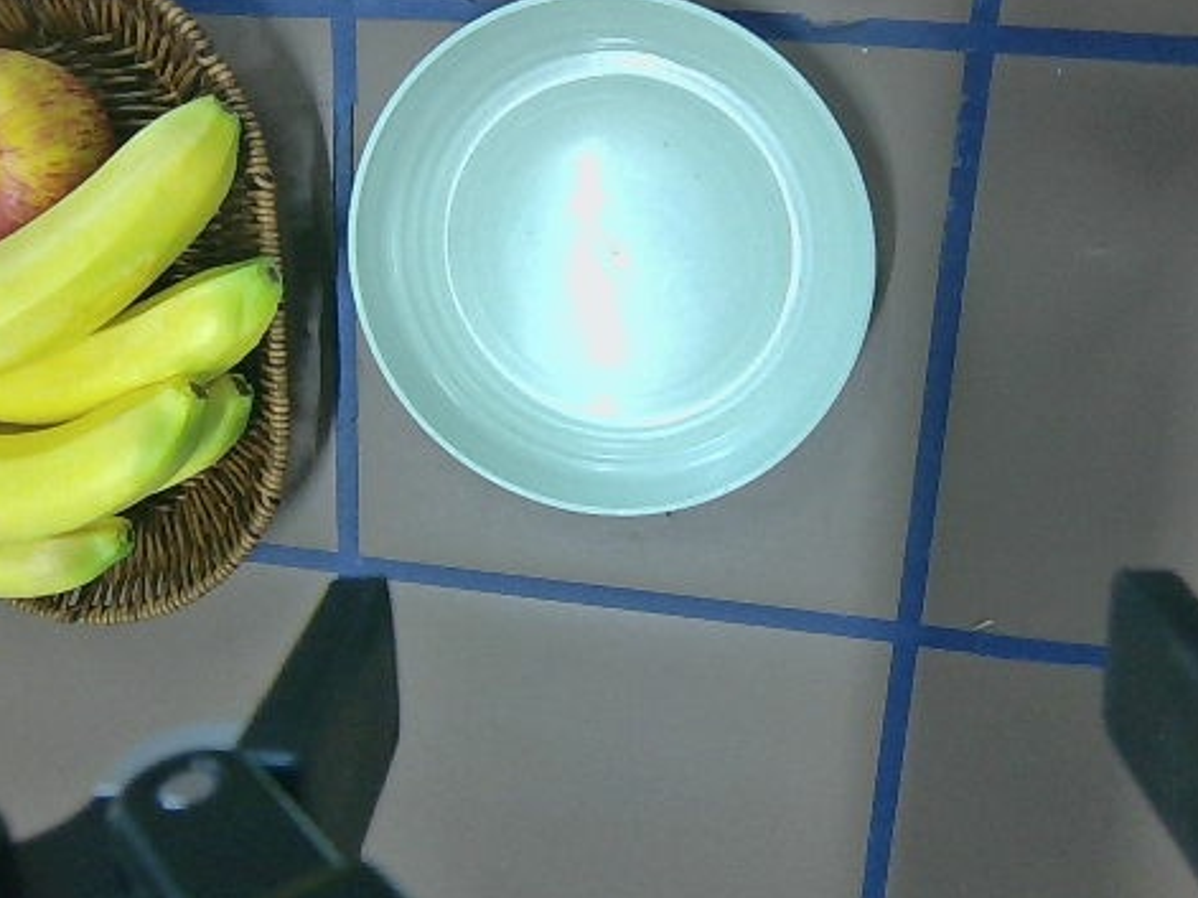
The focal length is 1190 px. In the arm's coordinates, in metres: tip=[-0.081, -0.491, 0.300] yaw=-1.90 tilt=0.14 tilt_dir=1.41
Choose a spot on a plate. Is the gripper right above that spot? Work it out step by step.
Plate: pixel (609, 245)
Where the gripper would land: (815, 238)
Gap right in the picture ≈ -0.078 m
Gap up in the picture ≈ -0.004 m
Picture right, in the arm's axes = (cos(yaw), sin(yaw)) = (cos(-1.90), sin(-1.90)) = (-0.323, -0.946)
Picture up, in the arm's axes = (-sin(yaw), cos(yaw)) = (0.946, -0.323)
Move = gap right × picture right + gap up × picture up = -0.078 × (-0.323, -0.946) + (-0.004) × (0.946, -0.323) = (0.021, 0.075) m
Goal = tip + move = (-0.081, -0.491) + (0.021, 0.075) = (-0.060, -0.416) m
Distance to move = √(0.021² + 0.075²) = 0.078 m
Lined up (within 0.02 m)? 0.078 ≥ 0.02, so no
